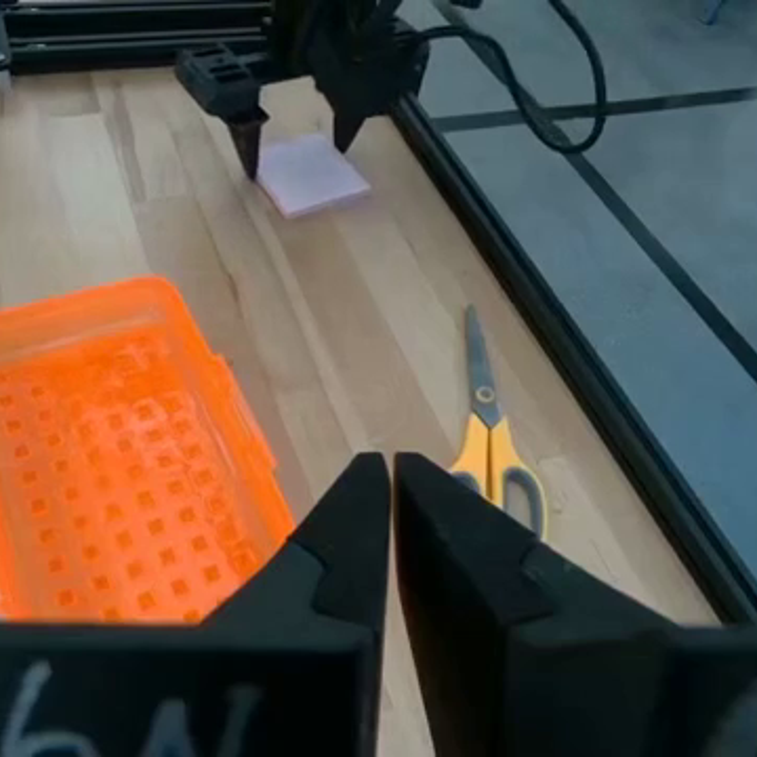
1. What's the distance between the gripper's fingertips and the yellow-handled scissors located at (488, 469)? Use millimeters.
Roughly 316mm.
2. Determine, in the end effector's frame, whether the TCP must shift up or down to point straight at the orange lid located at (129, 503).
Down.
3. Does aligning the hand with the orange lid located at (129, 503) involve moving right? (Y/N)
N.
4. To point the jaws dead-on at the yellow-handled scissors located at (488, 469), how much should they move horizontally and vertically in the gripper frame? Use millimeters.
Right by 93mm and down by 139mm.
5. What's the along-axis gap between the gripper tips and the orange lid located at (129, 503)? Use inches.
Roughly 9in.
